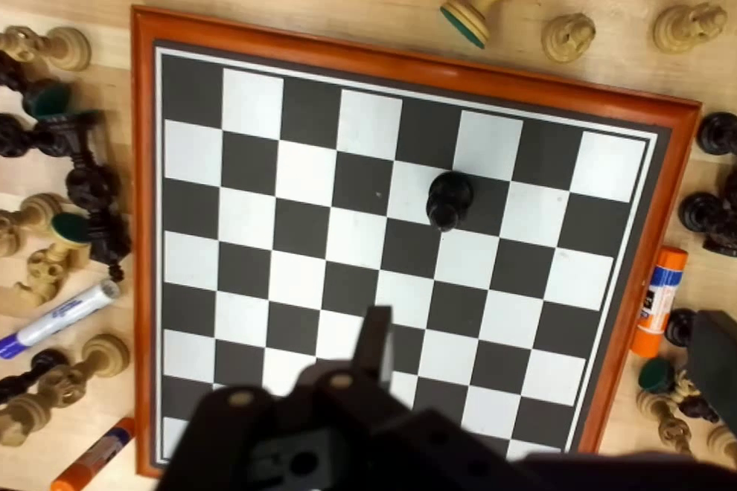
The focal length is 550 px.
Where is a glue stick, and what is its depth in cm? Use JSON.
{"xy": [659, 300], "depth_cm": 38.5}
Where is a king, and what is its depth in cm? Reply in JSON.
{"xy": [450, 199], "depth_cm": 34.6}
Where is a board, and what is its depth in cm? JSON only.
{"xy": [302, 275], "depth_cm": 40.0}
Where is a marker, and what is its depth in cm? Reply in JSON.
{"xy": [56, 320], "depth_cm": 43.1}
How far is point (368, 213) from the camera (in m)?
0.382
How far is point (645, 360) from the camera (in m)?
0.421
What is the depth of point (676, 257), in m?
0.375
